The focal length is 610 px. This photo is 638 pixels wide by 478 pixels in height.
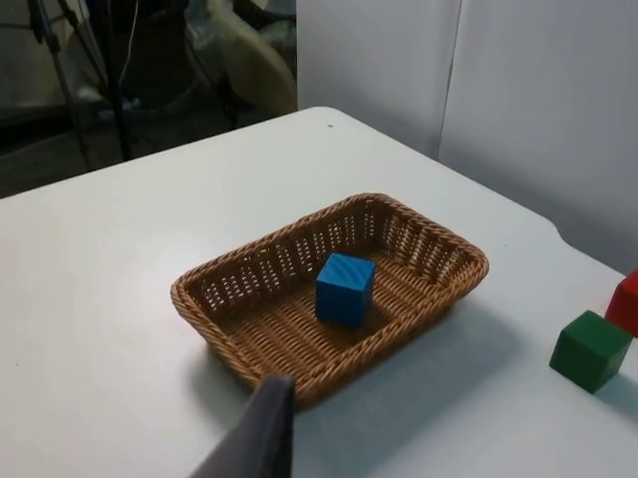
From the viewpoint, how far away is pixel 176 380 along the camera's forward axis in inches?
22.83

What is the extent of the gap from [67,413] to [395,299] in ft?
1.13

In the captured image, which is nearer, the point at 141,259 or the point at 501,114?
the point at 141,259

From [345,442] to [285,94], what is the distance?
166.2cm

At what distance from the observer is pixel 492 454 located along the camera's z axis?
20.61 inches

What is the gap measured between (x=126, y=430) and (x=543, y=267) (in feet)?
1.66

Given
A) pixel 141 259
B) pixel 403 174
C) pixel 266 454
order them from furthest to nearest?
pixel 403 174, pixel 141 259, pixel 266 454

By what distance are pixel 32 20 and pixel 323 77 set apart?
62.10 inches

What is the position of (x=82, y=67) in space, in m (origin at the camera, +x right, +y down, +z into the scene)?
(-0.967, -0.779, 2.518)

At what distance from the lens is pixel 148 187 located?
862 millimetres

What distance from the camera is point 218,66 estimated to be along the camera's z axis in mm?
2205

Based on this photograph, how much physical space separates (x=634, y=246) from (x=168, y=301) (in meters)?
0.58

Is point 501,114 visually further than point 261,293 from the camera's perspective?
Yes

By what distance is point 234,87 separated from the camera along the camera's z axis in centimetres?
220.3

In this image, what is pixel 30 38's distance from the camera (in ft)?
7.76

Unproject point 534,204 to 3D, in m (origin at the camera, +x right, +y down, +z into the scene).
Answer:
(0.316, -0.076, 0.890)

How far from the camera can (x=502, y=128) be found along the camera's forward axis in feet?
2.92

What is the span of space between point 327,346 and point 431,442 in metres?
0.14

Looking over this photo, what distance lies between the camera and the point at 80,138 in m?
2.46

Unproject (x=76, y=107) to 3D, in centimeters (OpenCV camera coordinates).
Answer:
(-101.9, -63.3, 258.8)

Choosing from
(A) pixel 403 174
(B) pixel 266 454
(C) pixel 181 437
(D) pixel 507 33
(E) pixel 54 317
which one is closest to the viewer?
(B) pixel 266 454

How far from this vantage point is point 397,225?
0.72 meters
